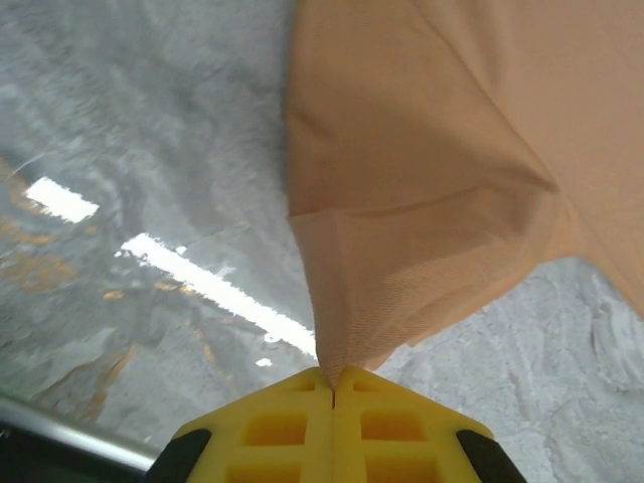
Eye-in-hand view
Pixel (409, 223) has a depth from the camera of 7.0 inches.
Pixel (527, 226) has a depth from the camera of 7.6 inches.
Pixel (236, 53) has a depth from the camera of 5.5 inches.
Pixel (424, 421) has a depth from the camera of 2.6 inches.
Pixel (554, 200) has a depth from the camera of 7.7 inches.
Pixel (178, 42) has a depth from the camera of 5.3 inches.
